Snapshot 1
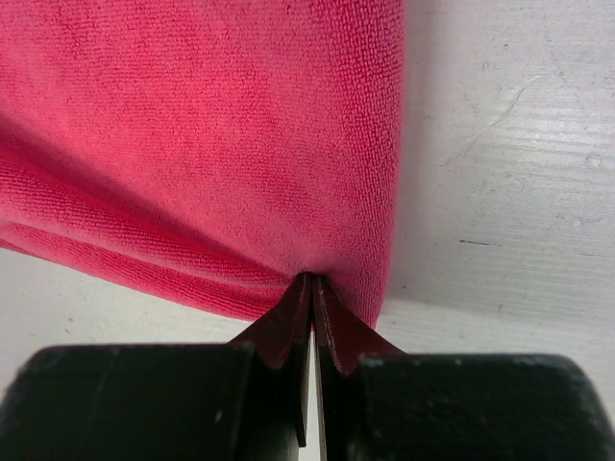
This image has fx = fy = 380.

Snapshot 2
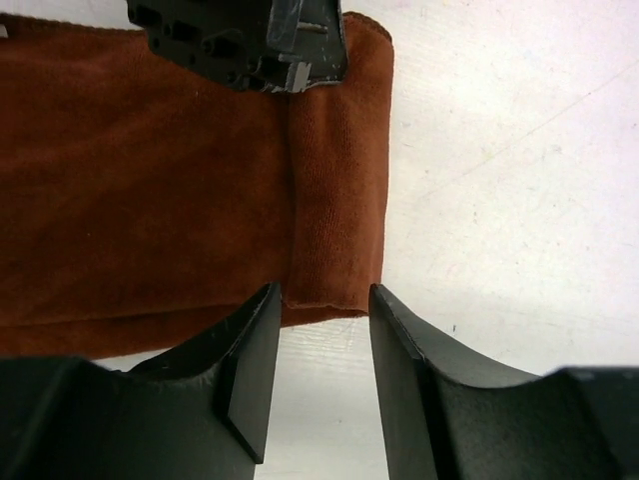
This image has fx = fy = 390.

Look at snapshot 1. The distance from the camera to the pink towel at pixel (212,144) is 125 mm.
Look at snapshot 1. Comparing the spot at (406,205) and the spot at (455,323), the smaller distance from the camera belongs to the spot at (406,205).
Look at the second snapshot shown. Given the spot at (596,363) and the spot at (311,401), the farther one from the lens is the spot at (596,363).
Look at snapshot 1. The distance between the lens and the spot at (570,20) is 89 mm.
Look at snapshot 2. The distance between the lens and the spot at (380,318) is 112 mm.
